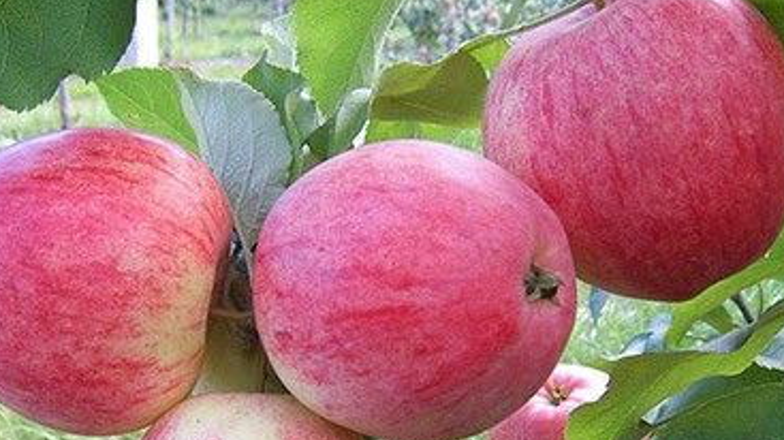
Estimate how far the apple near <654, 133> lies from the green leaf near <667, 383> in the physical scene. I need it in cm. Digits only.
11.4

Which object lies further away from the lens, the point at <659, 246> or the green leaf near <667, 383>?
green leaf near <667, 383>

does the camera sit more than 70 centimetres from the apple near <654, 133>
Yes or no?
no

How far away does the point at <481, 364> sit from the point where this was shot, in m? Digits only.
0.524

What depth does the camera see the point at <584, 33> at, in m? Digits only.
0.571

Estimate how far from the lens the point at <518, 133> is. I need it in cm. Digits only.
56.9

